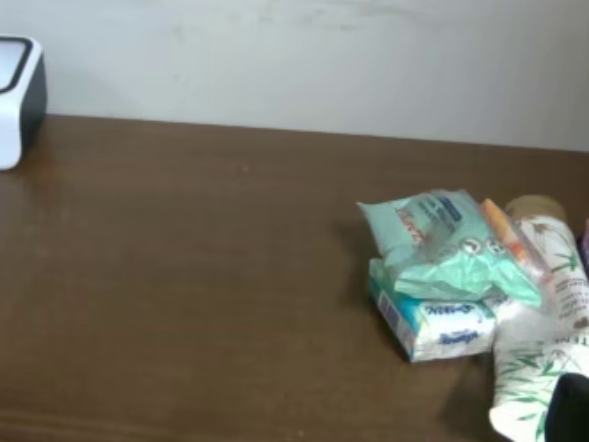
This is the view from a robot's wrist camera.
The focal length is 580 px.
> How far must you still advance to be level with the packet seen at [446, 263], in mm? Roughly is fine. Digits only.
212
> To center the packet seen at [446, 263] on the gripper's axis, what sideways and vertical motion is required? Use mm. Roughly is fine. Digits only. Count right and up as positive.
(+111, -102)
